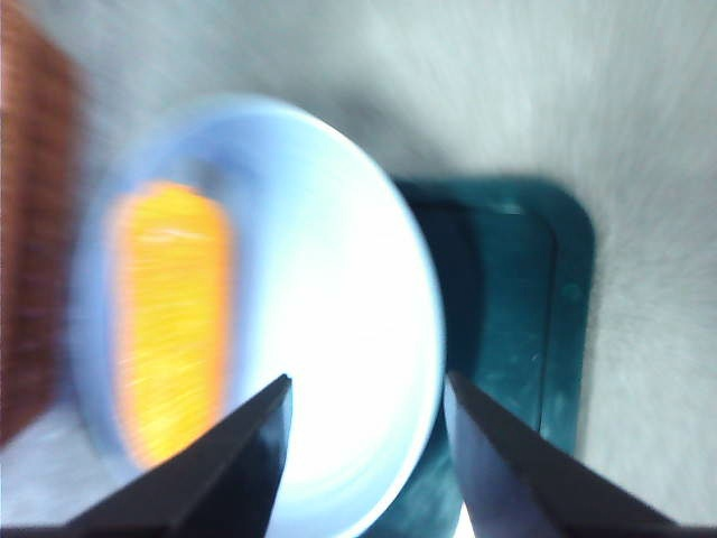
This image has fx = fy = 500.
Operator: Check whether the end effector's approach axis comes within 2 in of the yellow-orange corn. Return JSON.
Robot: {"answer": false}
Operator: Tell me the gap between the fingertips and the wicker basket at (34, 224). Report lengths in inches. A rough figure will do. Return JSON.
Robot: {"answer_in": 10}
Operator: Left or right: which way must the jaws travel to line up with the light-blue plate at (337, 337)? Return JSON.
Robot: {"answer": "left"}
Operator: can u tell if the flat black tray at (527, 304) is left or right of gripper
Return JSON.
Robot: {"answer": "right"}
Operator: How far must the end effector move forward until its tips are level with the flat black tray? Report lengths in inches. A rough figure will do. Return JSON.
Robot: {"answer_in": 3}
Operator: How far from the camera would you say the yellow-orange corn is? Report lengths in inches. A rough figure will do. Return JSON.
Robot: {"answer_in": 9}
